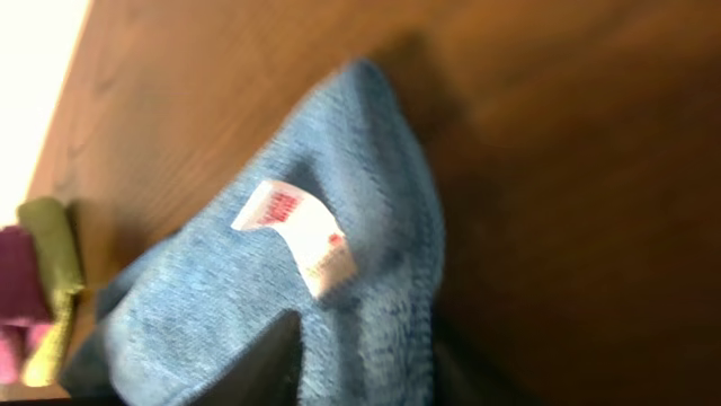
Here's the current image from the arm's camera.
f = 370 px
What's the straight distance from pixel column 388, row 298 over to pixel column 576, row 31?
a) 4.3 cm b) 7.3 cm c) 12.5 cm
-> b
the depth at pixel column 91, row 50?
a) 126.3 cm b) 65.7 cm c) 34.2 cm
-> c
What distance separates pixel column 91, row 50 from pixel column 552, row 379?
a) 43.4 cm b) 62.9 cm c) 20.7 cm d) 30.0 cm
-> a
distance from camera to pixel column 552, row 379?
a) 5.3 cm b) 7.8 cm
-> b
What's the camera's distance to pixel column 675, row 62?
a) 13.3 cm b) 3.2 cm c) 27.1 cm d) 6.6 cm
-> d
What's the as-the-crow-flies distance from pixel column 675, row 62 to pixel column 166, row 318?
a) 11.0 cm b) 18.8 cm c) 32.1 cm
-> b
